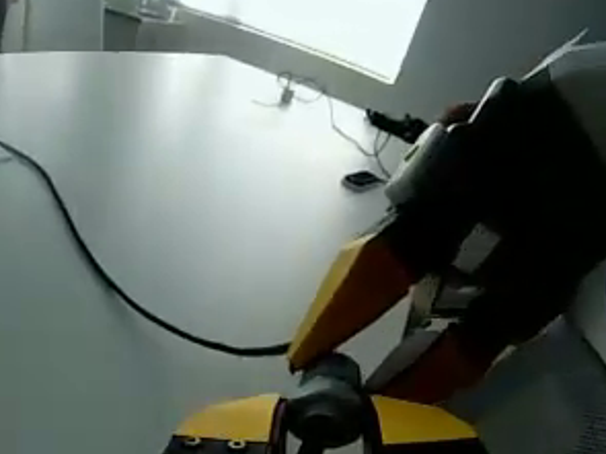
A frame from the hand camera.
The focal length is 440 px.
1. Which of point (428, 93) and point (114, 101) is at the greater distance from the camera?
point (428, 93)
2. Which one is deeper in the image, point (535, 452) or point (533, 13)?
point (533, 13)
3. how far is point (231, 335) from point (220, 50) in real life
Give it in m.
approximately 2.501 metres
